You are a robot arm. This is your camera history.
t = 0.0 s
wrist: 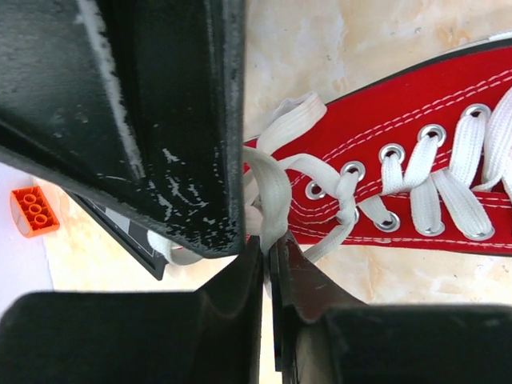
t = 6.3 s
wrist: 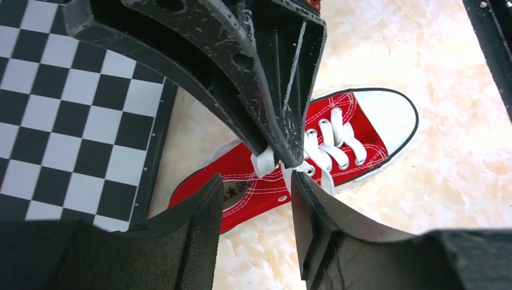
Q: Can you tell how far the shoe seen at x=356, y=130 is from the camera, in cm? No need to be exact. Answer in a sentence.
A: The photo places the shoe seen at x=356, y=130 at a depth of 23cm.
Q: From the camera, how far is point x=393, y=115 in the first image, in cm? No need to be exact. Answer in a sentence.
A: Along the camera's viewing axis, point x=393, y=115 in the first image is 14cm out.
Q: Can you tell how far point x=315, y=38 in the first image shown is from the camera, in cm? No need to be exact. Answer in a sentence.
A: In camera coordinates, point x=315, y=38 in the first image shown has a depth of 19cm.
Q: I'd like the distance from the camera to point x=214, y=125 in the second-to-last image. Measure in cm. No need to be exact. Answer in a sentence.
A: Along the camera's viewing axis, point x=214, y=125 in the second-to-last image is 8cm out.
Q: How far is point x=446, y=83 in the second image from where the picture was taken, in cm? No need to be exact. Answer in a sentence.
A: Point x=446, y=83 in the second image sits 27cm from the camera.
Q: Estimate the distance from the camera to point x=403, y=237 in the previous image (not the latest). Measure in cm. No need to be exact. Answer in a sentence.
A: The photo places point x=403, y=237 in the previous image (not the latest) at a depth of 13cm.
